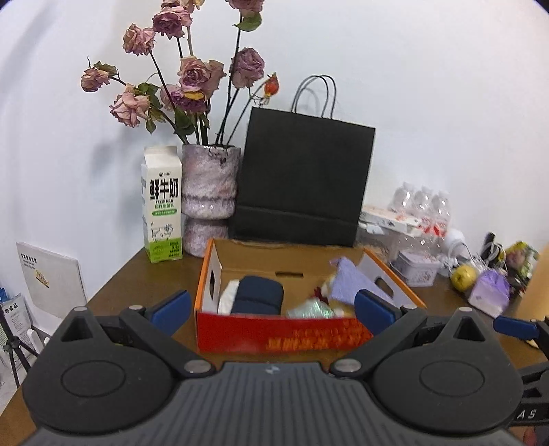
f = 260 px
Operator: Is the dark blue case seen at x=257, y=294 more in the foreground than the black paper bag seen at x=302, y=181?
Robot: Yes
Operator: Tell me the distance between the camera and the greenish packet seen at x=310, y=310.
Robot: It's 0.323 metres away.
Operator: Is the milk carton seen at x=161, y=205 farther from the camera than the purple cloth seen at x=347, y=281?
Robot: Yes
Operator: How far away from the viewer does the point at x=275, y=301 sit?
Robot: 0.367 metres, roughly.
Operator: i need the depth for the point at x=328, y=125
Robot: Estimated at 0.461 metres.
